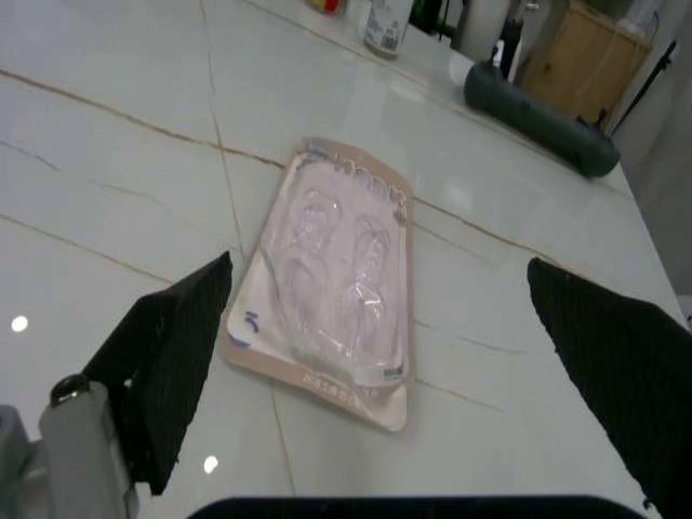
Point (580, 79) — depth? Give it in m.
1.680 m.
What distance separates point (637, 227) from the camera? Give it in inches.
16.9 in.
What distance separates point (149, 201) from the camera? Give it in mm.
221 mm.
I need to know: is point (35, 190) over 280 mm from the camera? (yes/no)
No.
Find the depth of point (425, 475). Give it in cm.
17.4 cm.
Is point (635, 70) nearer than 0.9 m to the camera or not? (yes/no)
No.
